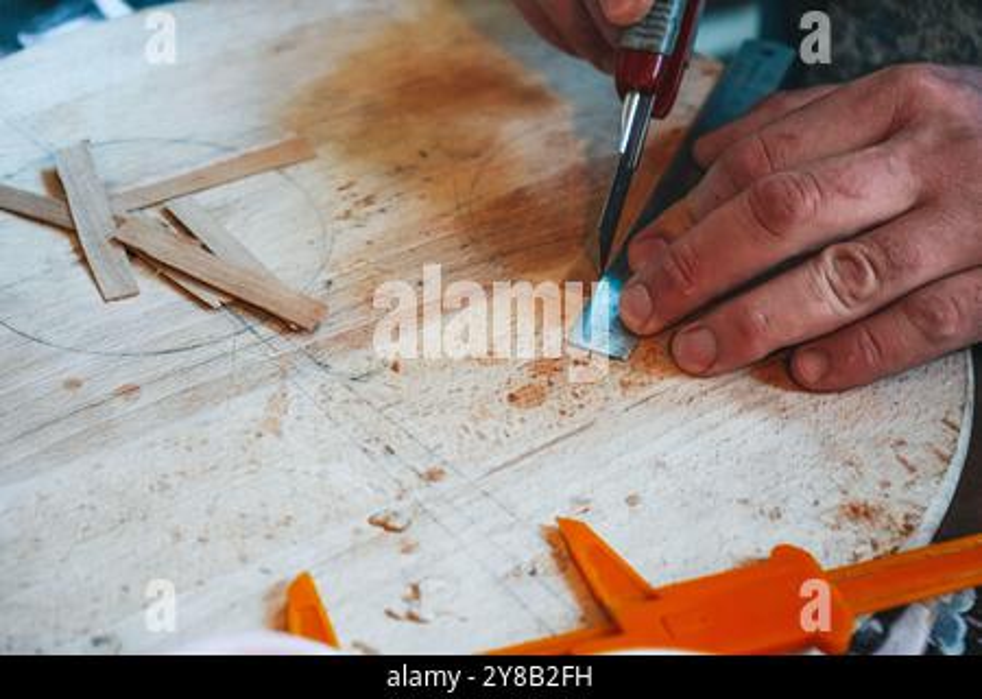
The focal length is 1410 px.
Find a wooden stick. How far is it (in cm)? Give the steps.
Pixel: (225, 276)
Edges: (118, 230), (321, 320)
Span in pixels = √((321 - 118)² + (320 - 230)²) = 222 px
Physical span ≈ 6.8 cm
Distance from the camera = focal length · physical span / span in pixels = 1410 · 6.8 / 222 = 43.2 cm
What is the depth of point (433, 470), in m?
0.384
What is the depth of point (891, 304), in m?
0.419
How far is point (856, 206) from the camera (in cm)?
41.2
